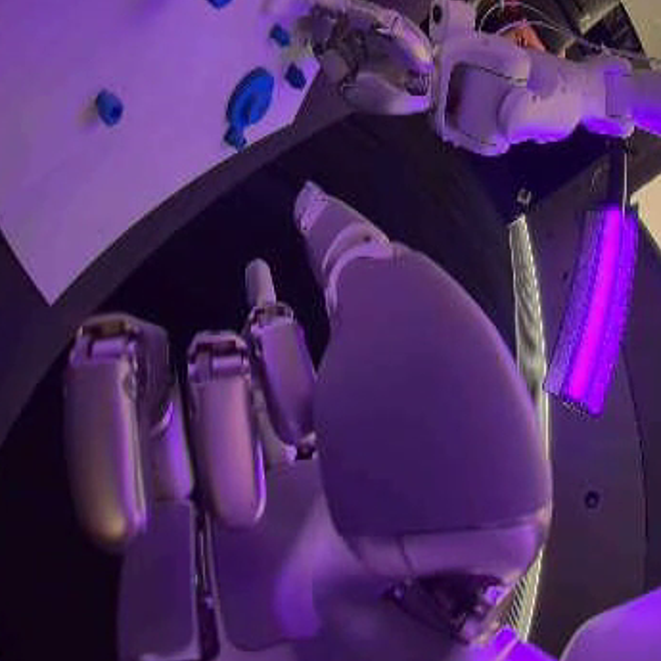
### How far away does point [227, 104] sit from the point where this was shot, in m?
0.205

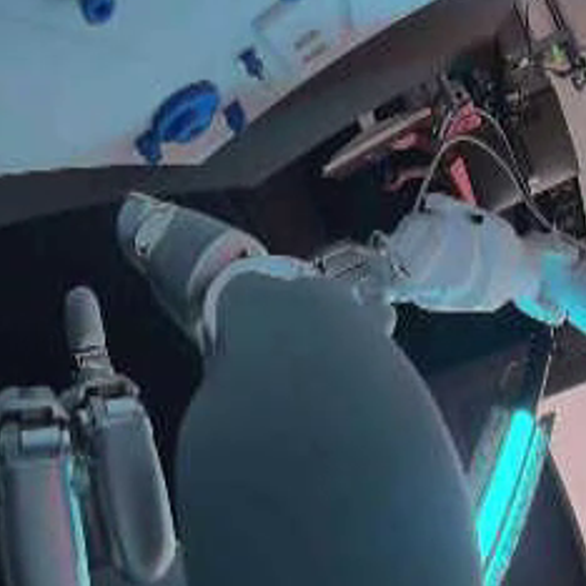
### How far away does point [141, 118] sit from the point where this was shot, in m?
0.241

